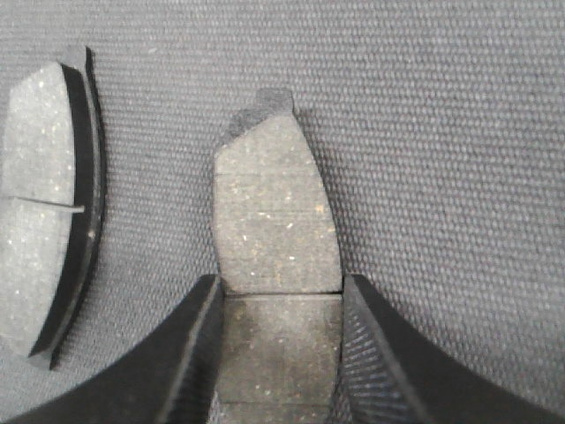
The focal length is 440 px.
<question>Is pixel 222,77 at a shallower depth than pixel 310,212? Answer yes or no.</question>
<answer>no</answer>
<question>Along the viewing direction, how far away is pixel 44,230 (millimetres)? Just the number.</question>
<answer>156</answer>
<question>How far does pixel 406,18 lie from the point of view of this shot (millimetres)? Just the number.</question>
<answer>137</answer>
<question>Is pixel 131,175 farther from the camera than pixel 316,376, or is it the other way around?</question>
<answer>pixel 131,175</answer>
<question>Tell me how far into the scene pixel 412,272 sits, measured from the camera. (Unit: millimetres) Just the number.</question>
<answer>135</answer>
